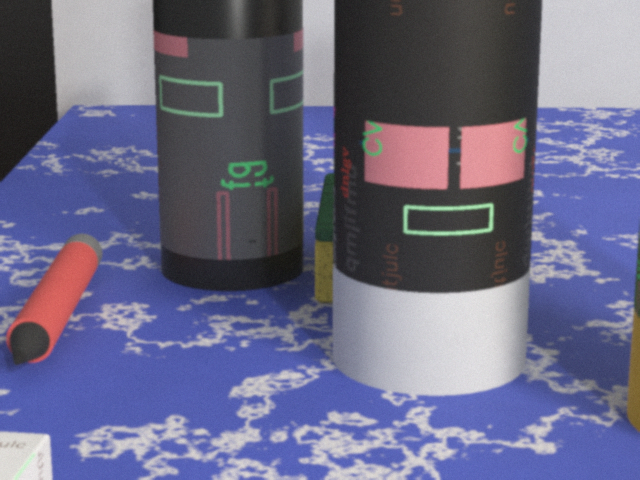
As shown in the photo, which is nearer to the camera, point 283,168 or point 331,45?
point 283,168

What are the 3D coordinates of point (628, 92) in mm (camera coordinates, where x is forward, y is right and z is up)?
(1030, 223, 107)

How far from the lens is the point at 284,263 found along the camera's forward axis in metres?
0.650

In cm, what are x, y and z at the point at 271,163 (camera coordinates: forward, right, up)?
(63.1, -2.1, 3.4)

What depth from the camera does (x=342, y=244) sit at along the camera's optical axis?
535mm

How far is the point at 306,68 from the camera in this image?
103.0 centimetres

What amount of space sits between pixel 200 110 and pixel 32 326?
0.416 ft

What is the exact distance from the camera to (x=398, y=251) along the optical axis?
0.515 meters

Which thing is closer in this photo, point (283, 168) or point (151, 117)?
point (283, 168)

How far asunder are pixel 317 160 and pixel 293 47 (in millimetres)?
255

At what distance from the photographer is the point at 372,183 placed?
514mm

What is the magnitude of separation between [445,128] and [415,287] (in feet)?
0.196

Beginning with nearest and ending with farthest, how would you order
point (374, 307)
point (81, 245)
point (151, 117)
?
point (374, 307) < point (81, 245) < point (151, 117)

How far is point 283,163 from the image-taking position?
0.636 meters

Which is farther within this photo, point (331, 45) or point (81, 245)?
point (331, 45)

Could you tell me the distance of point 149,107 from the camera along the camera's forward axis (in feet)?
3.388

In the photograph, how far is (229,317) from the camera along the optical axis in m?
0.609

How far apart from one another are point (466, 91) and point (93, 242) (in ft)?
0.758

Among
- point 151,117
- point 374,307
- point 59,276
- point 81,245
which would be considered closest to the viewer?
point 374,307

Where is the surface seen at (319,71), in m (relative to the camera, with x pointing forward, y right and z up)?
(1.031, 0.000, 0.122)

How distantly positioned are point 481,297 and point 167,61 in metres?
0.189

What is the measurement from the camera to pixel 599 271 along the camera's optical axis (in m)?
0.670

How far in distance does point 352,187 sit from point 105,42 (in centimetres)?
54.6
